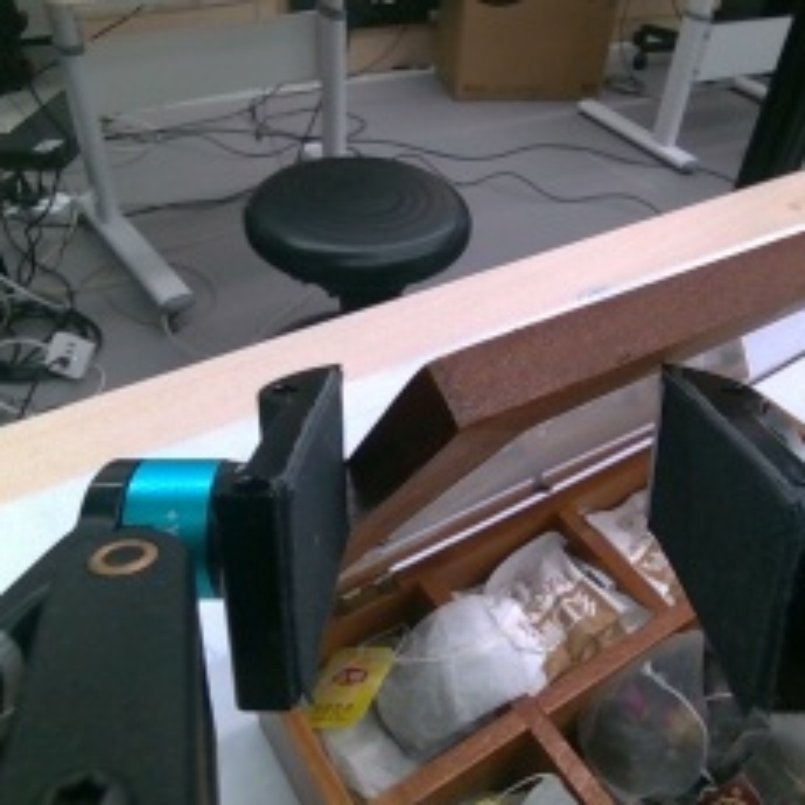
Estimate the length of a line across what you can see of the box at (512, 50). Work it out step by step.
Real span ~ 59.2 cm
Edge pixels: (435, 50), (607, 50)
Apparent span = 607 - 435 = 172 px
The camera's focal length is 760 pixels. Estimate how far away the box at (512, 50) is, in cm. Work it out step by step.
Depth = focal length * real span / apparent span = 760 * 59.2 / 172 = 261.6 cm
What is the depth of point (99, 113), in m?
1.59
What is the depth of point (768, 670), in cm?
8.0
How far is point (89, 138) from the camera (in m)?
1.56
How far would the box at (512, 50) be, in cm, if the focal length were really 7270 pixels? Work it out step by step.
Depth = focal length * real span / apparent span = 7270 * 59.2 / 172 = 2502.2 cm
